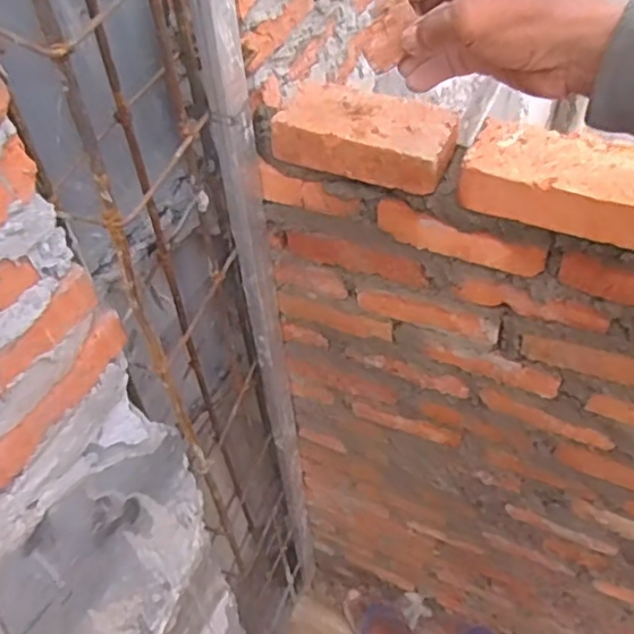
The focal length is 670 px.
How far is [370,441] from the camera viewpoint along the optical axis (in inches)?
37.22

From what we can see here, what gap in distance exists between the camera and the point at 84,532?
61.2cm

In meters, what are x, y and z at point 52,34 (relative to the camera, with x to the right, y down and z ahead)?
(-0.152, -0.163, 0.389)

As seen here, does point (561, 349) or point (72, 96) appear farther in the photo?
point (561, 349)

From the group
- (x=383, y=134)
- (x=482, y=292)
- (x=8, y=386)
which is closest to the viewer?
(x=8, y=386)

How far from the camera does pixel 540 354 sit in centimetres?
65.2

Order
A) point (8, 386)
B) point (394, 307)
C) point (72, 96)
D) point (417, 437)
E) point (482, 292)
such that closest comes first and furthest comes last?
1. point (72, 96)
2. point (8, 386)
3. point (482, 292)
4. point (394, 307)
5. point (417, 437)

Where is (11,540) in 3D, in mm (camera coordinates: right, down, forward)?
(-226, 166, 525)

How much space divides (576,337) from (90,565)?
1.620 feet

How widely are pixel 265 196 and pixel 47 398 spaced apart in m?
0.271

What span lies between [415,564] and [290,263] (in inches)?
28.23

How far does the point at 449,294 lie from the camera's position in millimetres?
647

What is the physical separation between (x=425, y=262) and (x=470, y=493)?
437 millimetres

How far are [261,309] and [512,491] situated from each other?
416 millimetres

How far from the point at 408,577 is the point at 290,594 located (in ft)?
0.890

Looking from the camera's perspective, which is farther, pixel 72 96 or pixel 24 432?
pixel 24 432

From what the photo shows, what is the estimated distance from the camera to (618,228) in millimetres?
508

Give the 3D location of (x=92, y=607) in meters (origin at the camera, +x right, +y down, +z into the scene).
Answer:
(-0.208, 0.270, 0.656)

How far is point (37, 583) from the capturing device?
1.874 ft

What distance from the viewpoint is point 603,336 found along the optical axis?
604 mm

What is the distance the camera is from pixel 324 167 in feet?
1.957

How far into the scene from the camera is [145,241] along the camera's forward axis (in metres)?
0.690

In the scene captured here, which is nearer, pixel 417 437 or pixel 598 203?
pixel 598 203
